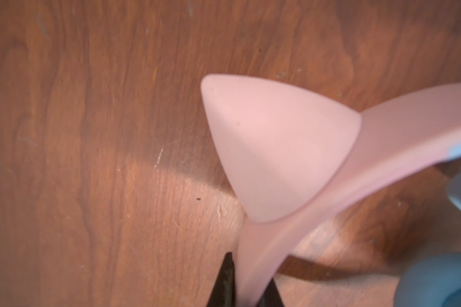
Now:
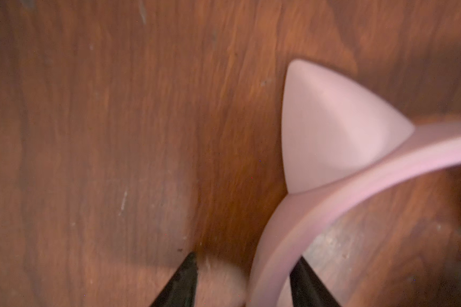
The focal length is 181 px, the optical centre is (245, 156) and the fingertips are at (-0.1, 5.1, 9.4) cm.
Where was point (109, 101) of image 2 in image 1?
[157, 76]
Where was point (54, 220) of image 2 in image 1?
[104, 165]
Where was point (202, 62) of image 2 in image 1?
[233, 53]
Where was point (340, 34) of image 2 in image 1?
[343, 42]
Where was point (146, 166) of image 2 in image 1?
[179, 131]
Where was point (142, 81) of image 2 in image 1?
[183, 63]
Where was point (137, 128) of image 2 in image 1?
[176, 100]
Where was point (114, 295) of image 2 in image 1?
[145, 228]
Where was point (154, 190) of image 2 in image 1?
[184, 150]
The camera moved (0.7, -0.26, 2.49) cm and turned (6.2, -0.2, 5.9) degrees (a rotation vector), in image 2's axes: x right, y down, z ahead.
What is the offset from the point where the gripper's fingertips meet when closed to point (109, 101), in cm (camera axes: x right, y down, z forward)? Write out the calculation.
In image 1: (157, 76)
Lens distortion: small
Without the rotation = (157, 76) rotated by (-6.2, 0.2, -5.9) degrees = (155, 107)
Parallax in x = 155 - 109 = 46 px
Pixels from centre = 155 - 245 = -90 px
Depth = (focal length * move right - pixels from centre * move ahead) / parallax = (181 * 0.7 - (-90) * 2.49) / 46 = (126.7 - (-224.1)) / 46 = 350.8 / 46 = 7.6 cm
Right of the camera = (x - centre x) * depth / focal length = (109 - 245) * 7.6 / 181 = -5.7 cm
Down from the camera = (y - centre y) * depth / focal length = (101 - 156) * 7.6 / 181 = -2.3 cm
Offset = (right, down, depth) - fingertips = (-5.7, -2.3, 7.6) - (-0.1, 5.1, 9.4) = (-5.6, -7.4, -1.8) cm
Is that point where the fingertips would close? no
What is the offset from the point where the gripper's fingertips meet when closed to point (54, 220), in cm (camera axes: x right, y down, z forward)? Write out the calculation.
In image 1: (104, 165)
Lens distortion: small
Without the rotation = (104, 165) rotated by (-6.2, 0.2, -5.9) degrees = (106, 199)
Parallax in x = 106 - 54 = 52 px
Pixels from centre = 106 - 245 = -139 px
Depth = (focal length * move right - pixels from centre * move ahead) / parallax = (181 * 0.7 - (-139) * 2.49) / 52 = (126.7 - (-346.11)) / 52 = 472.81 / 52 = 9.1 cm
Right of the camera ~ -9.7 cm
Down from the camera ~ 3.0 cm
Offset = (right, down, depth) - fingertips = (-9.7, 3.0, 9.1) - (-0.1, 5.1, 9.4) = (-9.6, -2.1, -0.3) cm
Is that point where the fingertips would close? no
